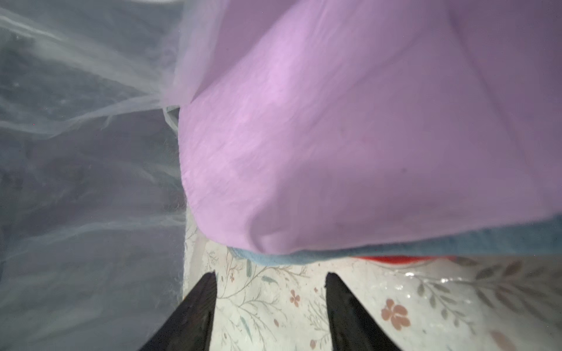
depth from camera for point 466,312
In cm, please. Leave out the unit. 10.5
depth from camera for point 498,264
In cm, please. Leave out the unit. 9.8
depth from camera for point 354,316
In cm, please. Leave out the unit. 6.6
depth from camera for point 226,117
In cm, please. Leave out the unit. 13.4
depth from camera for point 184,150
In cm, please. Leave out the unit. 18.3
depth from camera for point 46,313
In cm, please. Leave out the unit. 36.3
